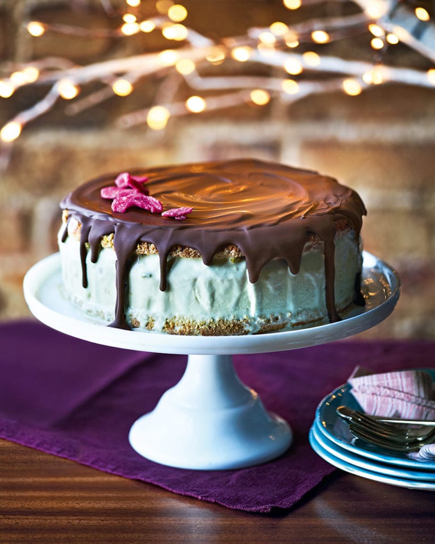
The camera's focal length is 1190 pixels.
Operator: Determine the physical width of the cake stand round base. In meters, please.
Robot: Around 0.119 meters
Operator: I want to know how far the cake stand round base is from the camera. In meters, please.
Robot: Around 0.932 meters
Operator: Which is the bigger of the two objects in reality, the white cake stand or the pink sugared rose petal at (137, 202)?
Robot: The white cake stand
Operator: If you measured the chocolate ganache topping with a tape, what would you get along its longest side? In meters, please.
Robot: Around 0.225 meters
